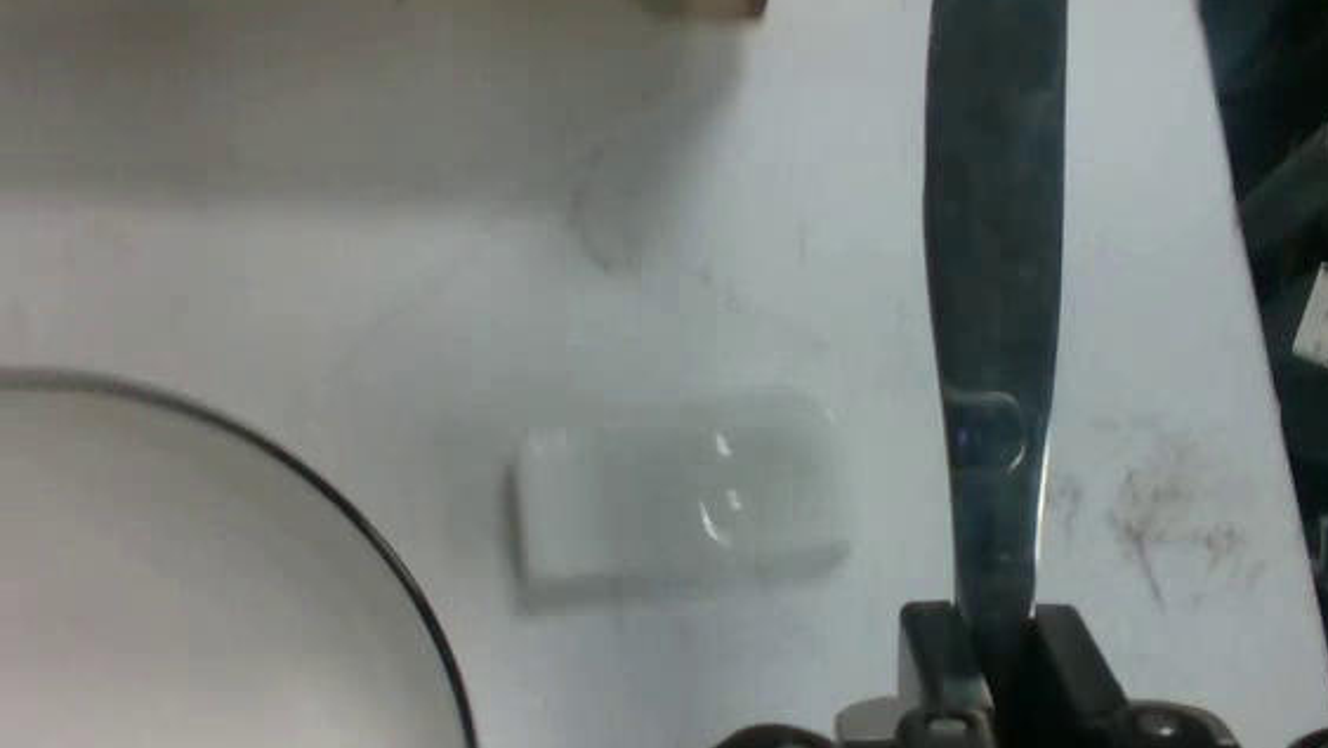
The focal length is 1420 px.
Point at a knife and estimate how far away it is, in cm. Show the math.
Position in the image: (994, 180)
Edge pixels: (927, 275), (1059, 277)
Size in pixels = √((1059 - 927)² + (277 - 275)²) = 132 px
True size ≈ 1.6 cm
Distance from the camera = focal length × true size / size in pixels = 1420 × 1.6 / 132 = 17.2 cm
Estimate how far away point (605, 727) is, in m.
0.306
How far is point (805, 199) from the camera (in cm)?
32.9
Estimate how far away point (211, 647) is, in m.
0.302
